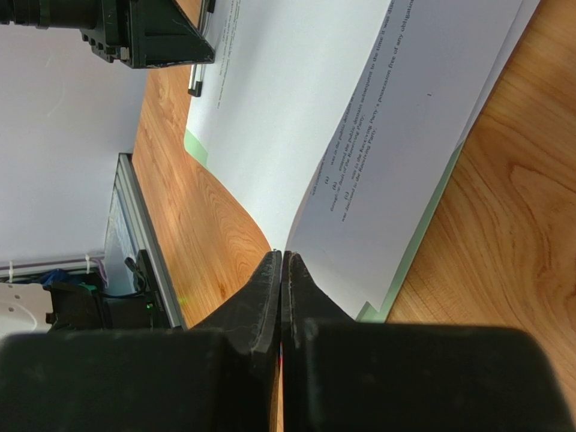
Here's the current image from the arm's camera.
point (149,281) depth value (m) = 0.547
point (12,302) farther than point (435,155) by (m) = 0.229
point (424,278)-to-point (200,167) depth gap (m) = 0.216
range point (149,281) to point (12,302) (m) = 0.170
